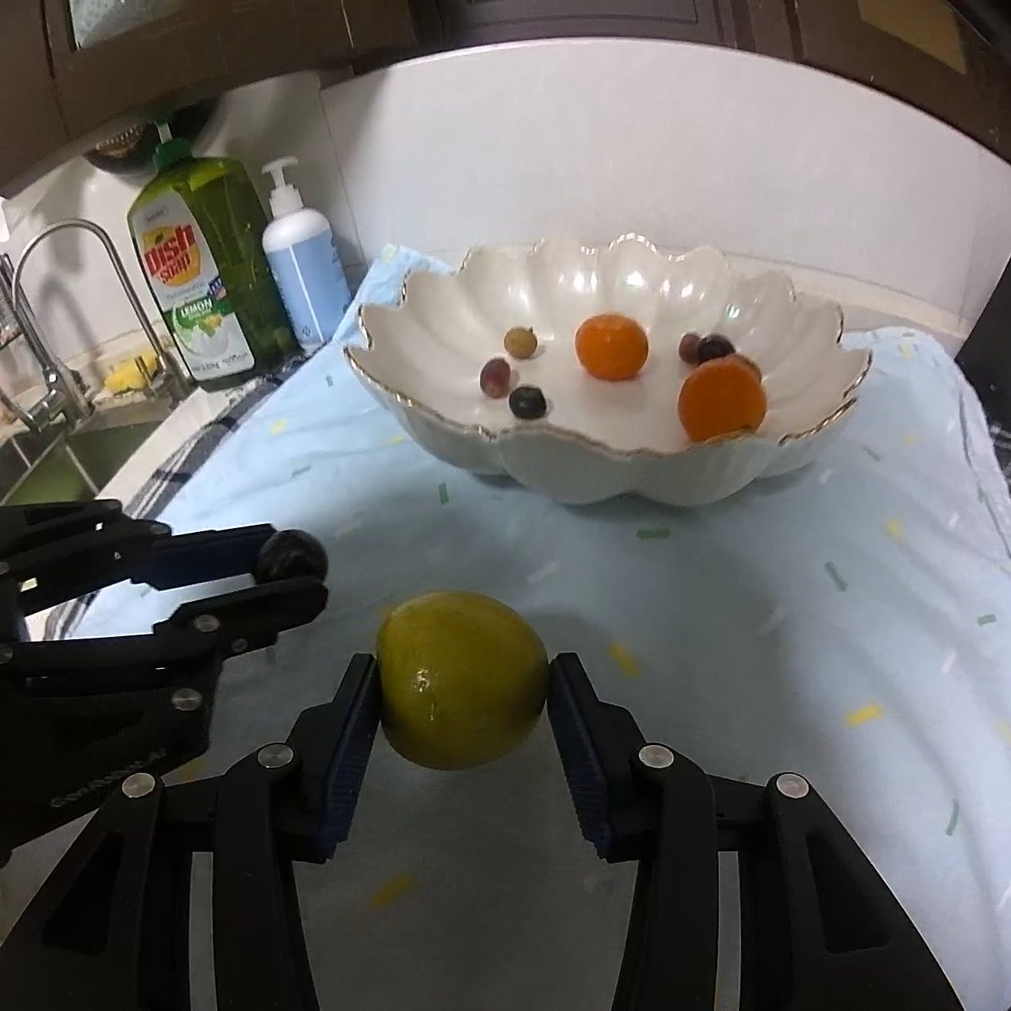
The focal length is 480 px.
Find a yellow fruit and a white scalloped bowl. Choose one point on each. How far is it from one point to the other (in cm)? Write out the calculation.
Yellow fruit: pixel (463, 668), depth ≈ 10.5 cm
White scalloped bowl: pixel (463, 310), depth ≈ 31.5 cm
Gap in the image plane ≈ 18.9 cm
Depth gap = 31.5 − 10.5 = 21.0 cm
Distance = √(gap in the image plane² + depth gap²) = √(18.9² + 21.0²) = 28.3 cm
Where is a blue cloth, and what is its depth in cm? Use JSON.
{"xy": [856, 623], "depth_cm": 14.5}
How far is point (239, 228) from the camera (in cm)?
30.2
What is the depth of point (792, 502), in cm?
19.3
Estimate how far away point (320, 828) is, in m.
0.064
